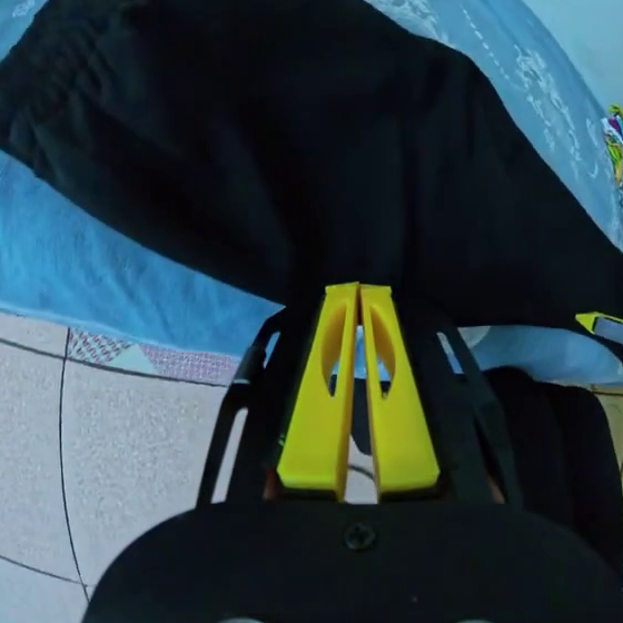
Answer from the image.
**What's the camera's distance to pixel [138, 431], in centimetres?**
80.9cm.

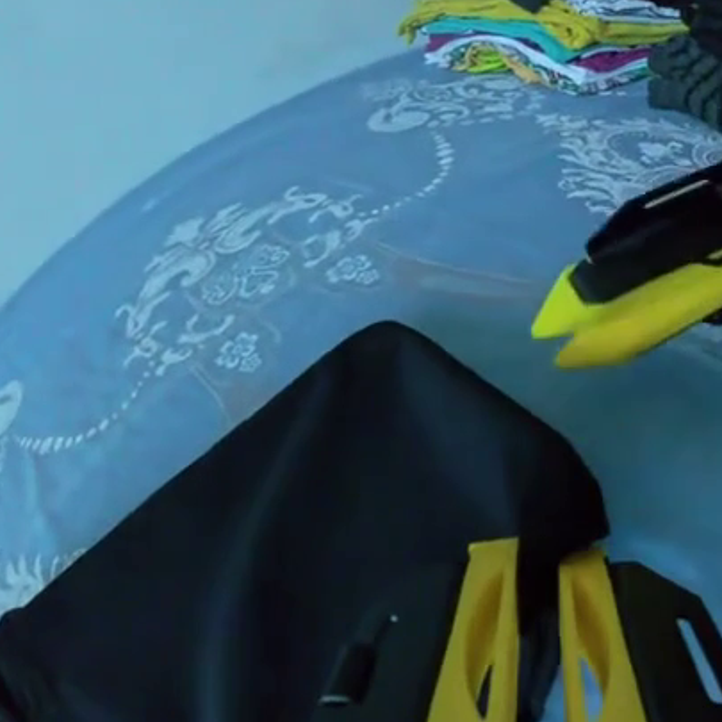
**What's the camera's distance to pixel [555, 184], in centimetres?**
55.0cm.

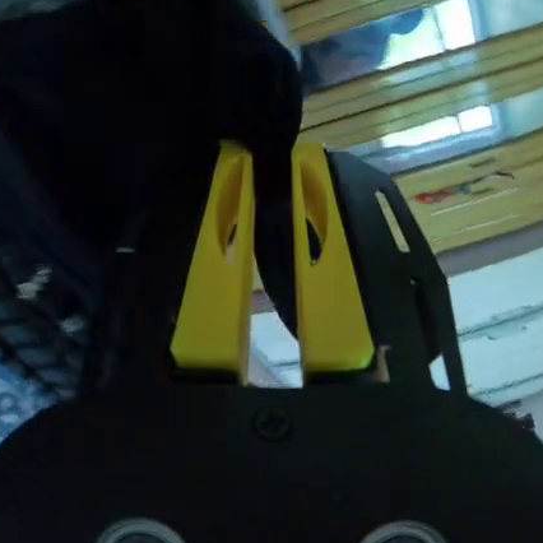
**What's the camera's distance to pixel [311, 116], in centimetres?**
118.7cm.

